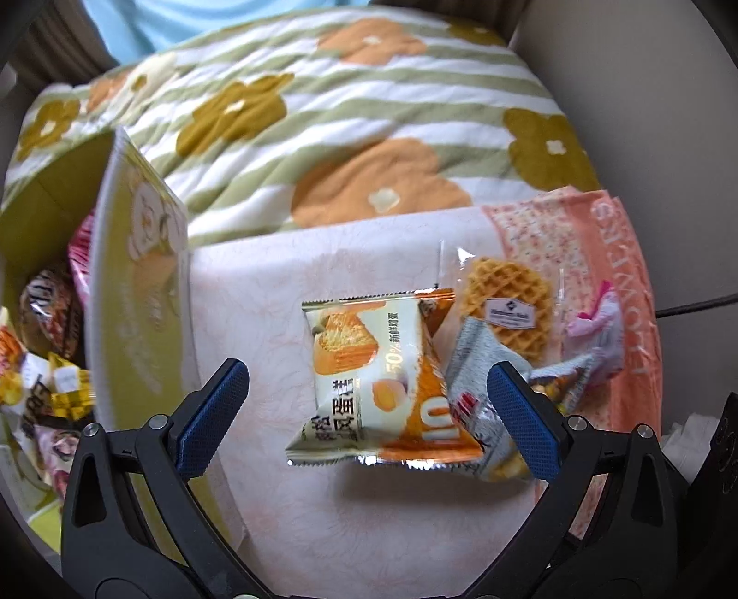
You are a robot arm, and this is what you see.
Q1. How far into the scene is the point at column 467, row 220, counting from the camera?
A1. 23.5cm

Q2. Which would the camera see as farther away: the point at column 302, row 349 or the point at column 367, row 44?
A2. The point at column 367, row 44

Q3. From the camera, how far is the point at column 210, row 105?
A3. 48.4cm

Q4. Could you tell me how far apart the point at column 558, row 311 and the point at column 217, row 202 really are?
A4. 49.0cm

